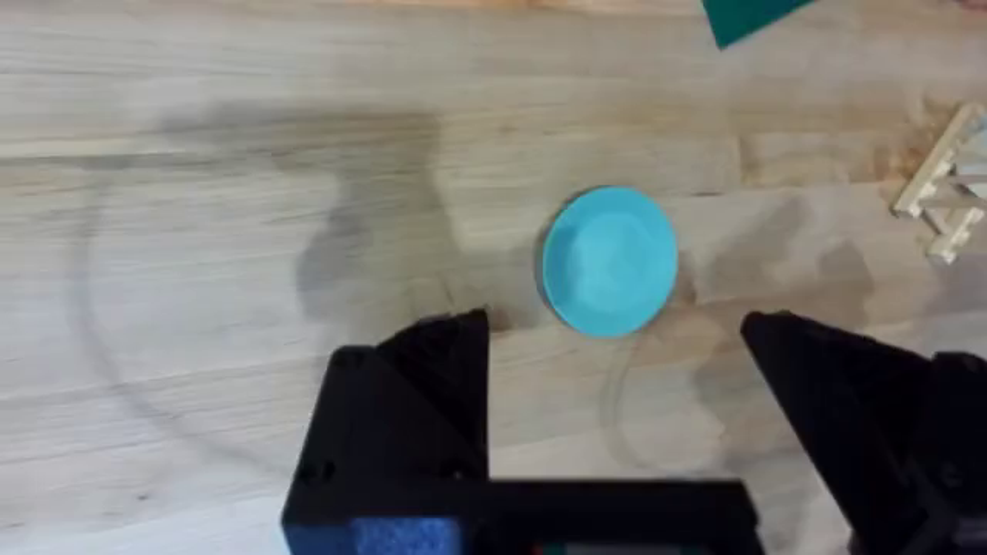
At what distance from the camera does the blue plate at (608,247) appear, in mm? The depth is 430 mm.
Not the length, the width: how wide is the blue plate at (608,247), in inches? Close to 4.5 in.
